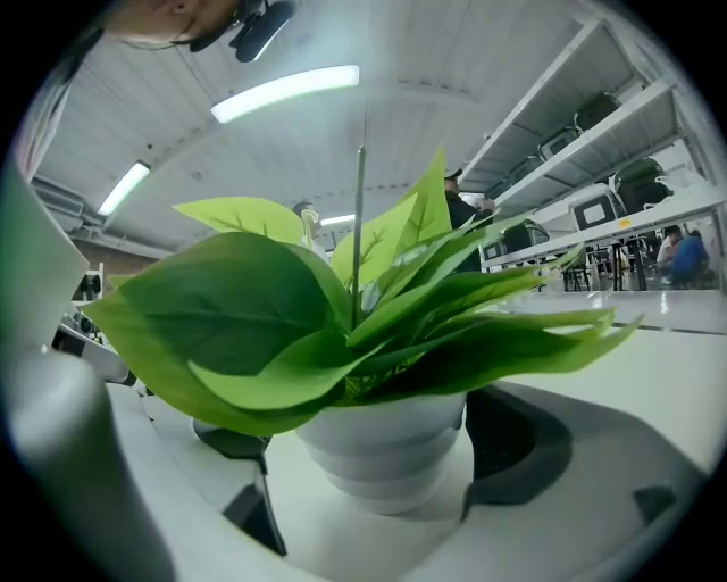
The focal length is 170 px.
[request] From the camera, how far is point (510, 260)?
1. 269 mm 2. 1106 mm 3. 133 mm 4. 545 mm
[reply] 2.
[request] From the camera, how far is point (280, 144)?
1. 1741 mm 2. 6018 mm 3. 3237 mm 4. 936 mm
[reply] 1.
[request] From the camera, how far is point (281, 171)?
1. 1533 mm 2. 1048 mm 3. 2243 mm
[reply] 3.
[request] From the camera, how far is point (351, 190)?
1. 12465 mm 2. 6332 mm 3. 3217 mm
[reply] 3.
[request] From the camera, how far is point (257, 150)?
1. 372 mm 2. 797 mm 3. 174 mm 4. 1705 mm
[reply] 4.
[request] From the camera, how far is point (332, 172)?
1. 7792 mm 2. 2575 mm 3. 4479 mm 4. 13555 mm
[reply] 2.
